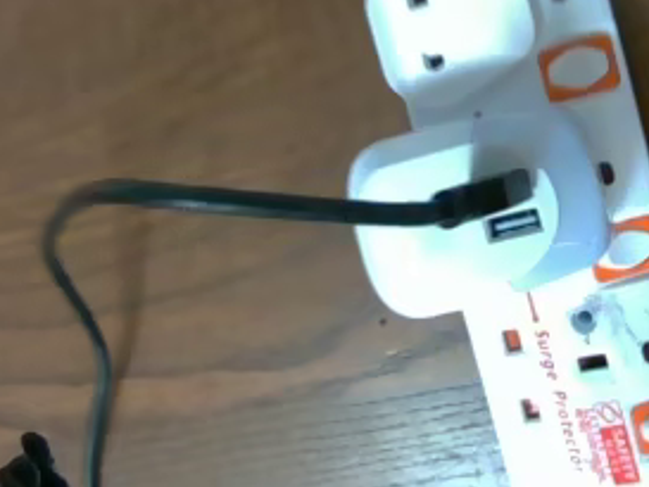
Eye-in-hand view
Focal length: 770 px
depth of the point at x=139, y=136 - 12.0 inches
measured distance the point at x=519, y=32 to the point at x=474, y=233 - 2.4 inches
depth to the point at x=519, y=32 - 8.3 inches
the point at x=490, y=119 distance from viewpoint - 7.7 inches
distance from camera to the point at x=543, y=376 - 9.1 inches
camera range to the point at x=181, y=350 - 12.4 inches
